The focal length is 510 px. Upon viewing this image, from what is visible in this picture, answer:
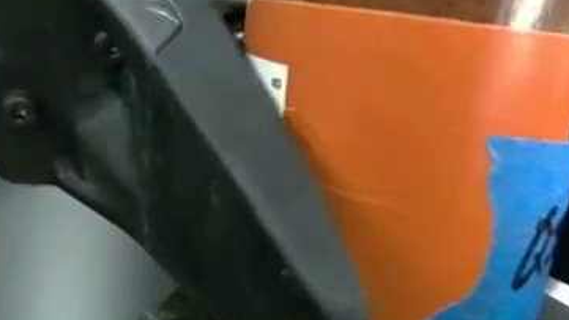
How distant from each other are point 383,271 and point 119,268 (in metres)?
0.31

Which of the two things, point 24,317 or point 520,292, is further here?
point 24,317

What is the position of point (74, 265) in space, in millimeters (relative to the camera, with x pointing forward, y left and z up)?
(332, 135, -68)

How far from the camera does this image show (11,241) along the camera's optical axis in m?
0.34

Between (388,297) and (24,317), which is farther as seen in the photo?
(24,317)

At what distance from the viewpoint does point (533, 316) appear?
0.07 m

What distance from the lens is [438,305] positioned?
61 mm

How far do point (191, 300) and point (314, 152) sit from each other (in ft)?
0.11

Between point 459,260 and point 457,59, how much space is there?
0.077 feet

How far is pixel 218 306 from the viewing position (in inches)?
2.53

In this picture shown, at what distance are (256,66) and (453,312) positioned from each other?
0.04 metres

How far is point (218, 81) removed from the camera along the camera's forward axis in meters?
0.06

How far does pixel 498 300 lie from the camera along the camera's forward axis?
0.06 metres

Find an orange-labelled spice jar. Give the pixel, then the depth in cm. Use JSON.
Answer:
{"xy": [435, 208], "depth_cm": 5.8}

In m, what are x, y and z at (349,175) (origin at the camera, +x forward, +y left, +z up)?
(0.059, -0.008, -0.002)

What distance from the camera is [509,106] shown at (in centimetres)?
5.5

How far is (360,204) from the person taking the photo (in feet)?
0.20
